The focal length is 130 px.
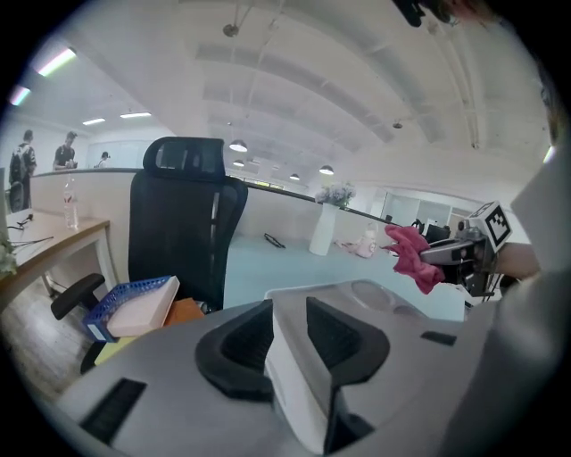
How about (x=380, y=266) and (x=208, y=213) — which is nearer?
(x=208, y=213)

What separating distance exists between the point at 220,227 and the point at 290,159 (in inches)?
213.55

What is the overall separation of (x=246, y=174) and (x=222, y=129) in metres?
2.01

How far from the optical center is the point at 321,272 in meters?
0.46

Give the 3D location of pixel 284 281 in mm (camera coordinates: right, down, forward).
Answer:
(-8, 143, 363)

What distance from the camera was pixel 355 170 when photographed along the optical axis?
14.058 ft

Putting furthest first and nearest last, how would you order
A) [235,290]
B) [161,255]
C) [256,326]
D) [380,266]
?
1. [380,266]
2. [161,255]
3. [235,290]
4. [256,326]

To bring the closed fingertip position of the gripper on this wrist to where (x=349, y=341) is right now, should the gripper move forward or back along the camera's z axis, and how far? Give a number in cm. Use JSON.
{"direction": "back", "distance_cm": 5.8}

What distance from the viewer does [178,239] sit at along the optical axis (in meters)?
0.43

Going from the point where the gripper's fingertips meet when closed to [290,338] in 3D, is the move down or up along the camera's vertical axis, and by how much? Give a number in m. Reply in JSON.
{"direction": "down", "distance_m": 0.057}

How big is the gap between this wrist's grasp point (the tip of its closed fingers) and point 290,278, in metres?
0.29

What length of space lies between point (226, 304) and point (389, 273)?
0.72 meters

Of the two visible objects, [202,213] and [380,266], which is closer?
[202,213]

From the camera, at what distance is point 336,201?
0.53 metres

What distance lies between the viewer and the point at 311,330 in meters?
0.09

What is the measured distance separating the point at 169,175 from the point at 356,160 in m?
5.28

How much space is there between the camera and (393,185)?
10.273ft

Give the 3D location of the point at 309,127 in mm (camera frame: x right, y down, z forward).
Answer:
(646, -3043, 3374)

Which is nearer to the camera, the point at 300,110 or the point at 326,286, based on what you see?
the point at 326,286

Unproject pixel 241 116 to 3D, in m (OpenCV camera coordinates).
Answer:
(-1.329, -3.315, 3.116)

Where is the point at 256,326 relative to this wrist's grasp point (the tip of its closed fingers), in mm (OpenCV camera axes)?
(-28, 9, -34)

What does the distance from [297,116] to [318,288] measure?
14.053 feet

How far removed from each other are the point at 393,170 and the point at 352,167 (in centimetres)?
156.3

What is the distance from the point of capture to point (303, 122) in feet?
10.60

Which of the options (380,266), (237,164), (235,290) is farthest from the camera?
(237,164)

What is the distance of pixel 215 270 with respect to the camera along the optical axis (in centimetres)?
48.3

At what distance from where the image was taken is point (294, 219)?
0.74m
